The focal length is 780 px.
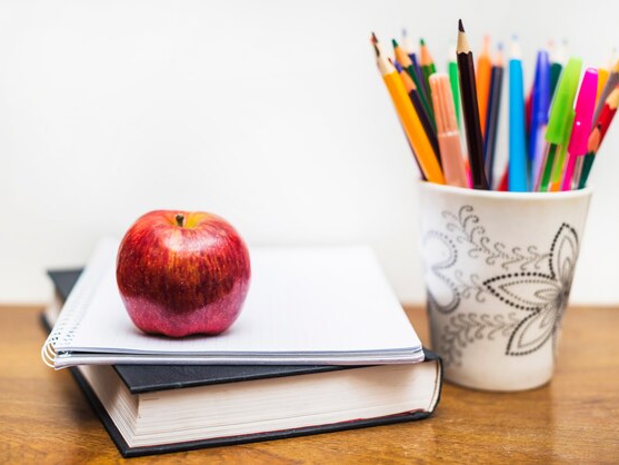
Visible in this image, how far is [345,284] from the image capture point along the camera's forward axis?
0.69 meters

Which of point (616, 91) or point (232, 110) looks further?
point (232, 110)

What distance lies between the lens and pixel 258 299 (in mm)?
658

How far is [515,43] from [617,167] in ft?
0.79

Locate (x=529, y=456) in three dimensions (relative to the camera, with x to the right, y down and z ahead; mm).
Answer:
(147, 150, 524)

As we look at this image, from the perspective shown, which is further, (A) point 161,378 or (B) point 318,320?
(B) point 318,320

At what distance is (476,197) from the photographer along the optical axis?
0.59 m

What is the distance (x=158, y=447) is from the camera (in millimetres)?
511

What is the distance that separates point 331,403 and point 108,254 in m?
0.31

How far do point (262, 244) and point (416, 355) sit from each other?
12.5 inches

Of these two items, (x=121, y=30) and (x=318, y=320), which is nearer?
(x=318, y=320)

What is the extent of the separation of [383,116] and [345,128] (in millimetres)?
41

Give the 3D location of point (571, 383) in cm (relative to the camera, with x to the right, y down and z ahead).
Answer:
(22, 13, 66)

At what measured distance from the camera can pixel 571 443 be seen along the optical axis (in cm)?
55

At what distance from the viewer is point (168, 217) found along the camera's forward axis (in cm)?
58

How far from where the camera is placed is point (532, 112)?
0.64 metres

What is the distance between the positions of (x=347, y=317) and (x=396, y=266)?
24 centimetres

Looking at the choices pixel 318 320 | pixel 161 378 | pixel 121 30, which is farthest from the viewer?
pixel 121 30

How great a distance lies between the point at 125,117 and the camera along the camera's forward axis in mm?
787

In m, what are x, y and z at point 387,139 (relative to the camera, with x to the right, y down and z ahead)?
(0.08, -0.10, 0.80)

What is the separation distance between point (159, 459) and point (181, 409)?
1.3 inches

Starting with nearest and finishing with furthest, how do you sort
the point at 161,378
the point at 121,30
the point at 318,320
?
the point at 161,378 → the point at 318,320 → the point at 121,30

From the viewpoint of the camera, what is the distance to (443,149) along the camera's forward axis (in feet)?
1.97
